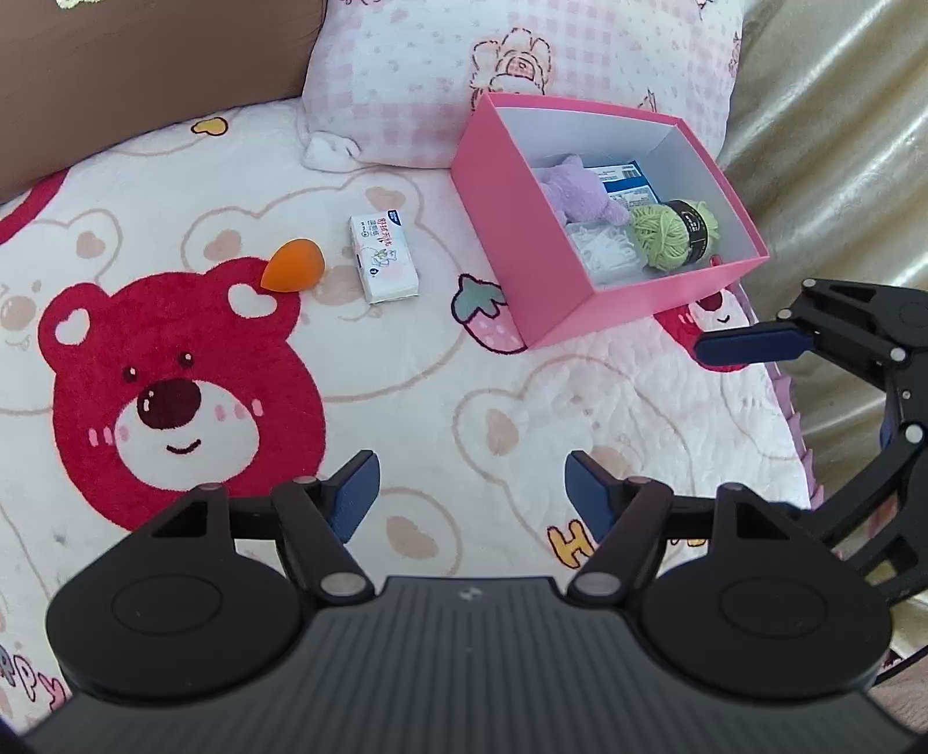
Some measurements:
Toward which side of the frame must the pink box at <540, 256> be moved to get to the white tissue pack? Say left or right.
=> left
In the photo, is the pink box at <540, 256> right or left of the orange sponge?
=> right
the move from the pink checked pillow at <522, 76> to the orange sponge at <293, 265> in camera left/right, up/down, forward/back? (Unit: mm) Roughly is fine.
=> left: 189, then down: 217, then back: 65
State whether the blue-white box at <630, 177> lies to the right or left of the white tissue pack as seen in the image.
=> right
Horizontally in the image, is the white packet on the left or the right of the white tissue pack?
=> right
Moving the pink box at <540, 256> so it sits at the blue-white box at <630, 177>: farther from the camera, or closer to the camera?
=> farther
